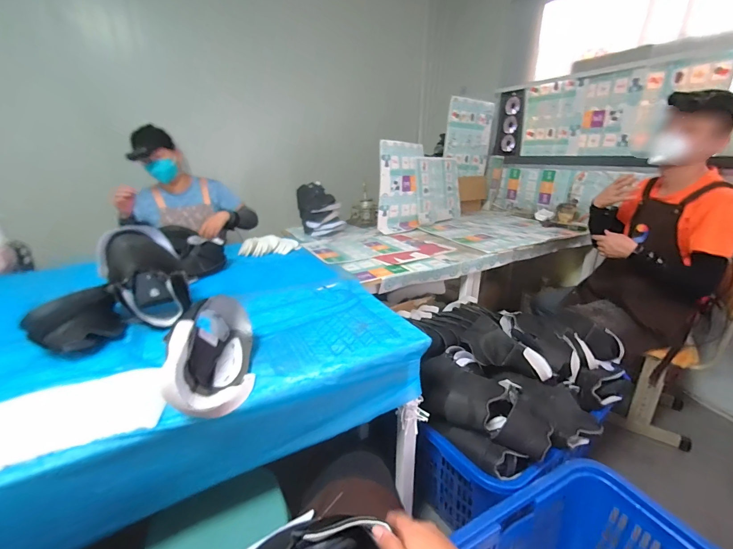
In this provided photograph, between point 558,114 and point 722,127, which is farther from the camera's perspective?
point 558,114

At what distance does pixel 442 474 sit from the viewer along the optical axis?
100.5cm

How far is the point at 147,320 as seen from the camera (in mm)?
851

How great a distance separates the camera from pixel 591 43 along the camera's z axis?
194.7cm

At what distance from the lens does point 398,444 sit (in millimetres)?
925

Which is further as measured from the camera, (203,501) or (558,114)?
(558,114)

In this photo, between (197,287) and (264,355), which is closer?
(264,355)

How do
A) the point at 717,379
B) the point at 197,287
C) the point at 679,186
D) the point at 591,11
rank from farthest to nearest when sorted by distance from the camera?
the point at 591,11 > the point at 717,379 > the point at 679,186 > the point at 197,287

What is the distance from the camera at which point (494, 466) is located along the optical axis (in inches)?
33.01

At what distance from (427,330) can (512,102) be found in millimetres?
2075

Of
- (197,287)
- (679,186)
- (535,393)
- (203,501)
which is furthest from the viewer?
(679,186)

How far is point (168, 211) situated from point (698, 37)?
2661mm

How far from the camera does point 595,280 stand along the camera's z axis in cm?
152.5

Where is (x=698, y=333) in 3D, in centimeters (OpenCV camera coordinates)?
(139.3, 25.0, 137.4)

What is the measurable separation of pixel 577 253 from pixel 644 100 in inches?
33.95

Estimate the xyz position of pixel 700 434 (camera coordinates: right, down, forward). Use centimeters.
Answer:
(151.5, 72.7, 148.4)

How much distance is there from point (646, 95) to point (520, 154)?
742 millimetres

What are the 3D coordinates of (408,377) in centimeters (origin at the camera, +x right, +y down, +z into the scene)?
(10.6, 25.9, 82.7)

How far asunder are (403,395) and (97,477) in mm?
609

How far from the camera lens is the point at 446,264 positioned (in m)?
1.352

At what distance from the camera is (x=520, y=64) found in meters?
2.255

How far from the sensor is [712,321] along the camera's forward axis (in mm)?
1326

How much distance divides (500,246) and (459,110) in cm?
118.8
